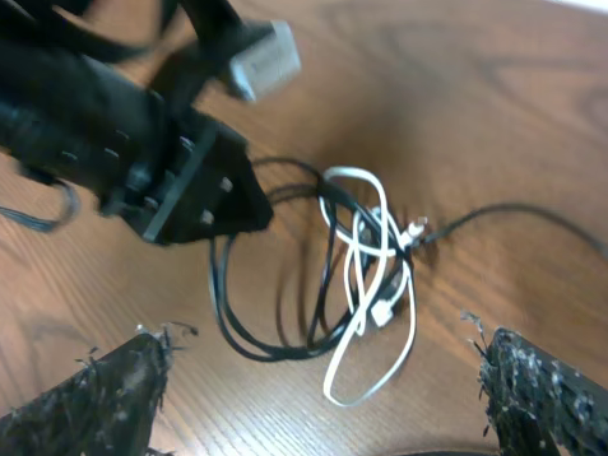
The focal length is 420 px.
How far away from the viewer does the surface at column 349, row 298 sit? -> The range from the camera to the surface at column 349, row 298 is 33.1 cm.
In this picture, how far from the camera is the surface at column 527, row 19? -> Judging by eye, the surface at column 527, row 19 is 38.6 cm from the camera.
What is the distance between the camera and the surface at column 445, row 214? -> Relative to the camera, the surface at column 445, row 214 sits at a depth of 33.5 cm.
